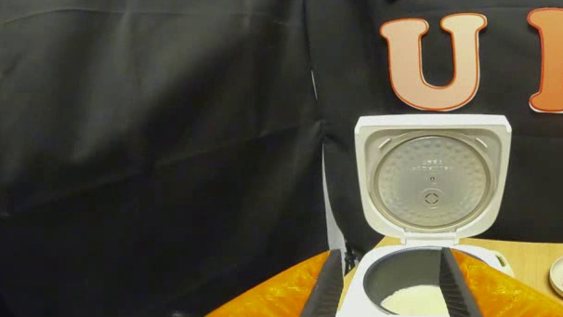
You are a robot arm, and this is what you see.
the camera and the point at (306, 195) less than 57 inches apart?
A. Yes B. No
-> A
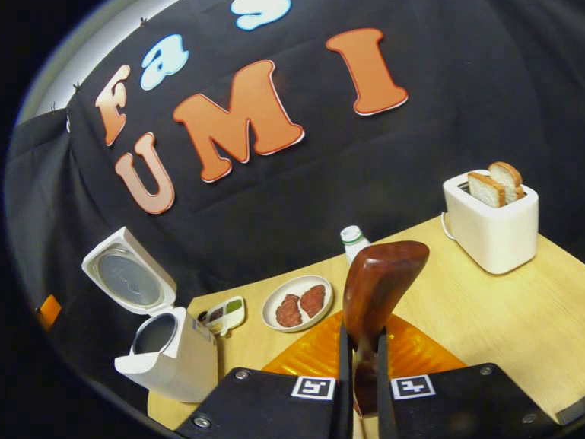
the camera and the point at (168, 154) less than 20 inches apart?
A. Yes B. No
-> B
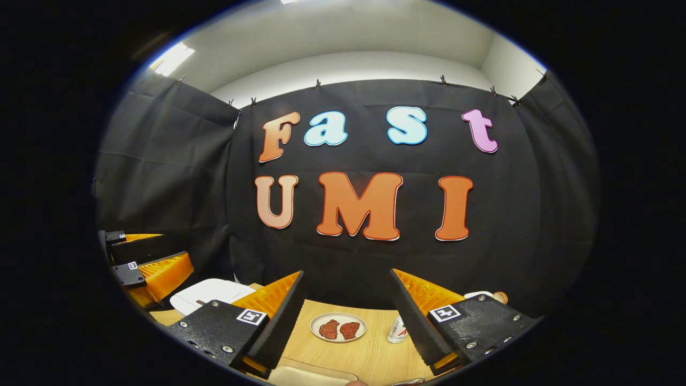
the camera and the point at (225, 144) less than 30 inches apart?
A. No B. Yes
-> A
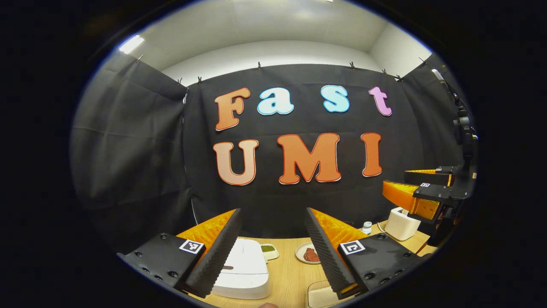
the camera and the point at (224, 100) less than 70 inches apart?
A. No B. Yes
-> B
